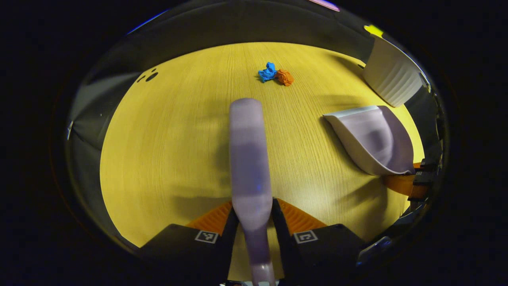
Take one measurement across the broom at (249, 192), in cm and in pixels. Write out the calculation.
Real size: about 3.7 cm
Edges: (231, 193), (271, 191)
Size in pixels = sqrt((271 - 231)^2 + (193 - 191)^2) = 40 px
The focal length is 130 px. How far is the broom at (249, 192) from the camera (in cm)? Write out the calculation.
Distance = focal length * real size / size in pixels = 130 * 3.7 / 40 = 12.0 cm
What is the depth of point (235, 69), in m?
0.231
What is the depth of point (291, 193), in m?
0.148
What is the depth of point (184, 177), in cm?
15.6
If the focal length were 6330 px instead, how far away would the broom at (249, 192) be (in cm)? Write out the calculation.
Distance = focal length * real size / size in pixels = 6330 * 3.7 / 40 = 585.5 cm
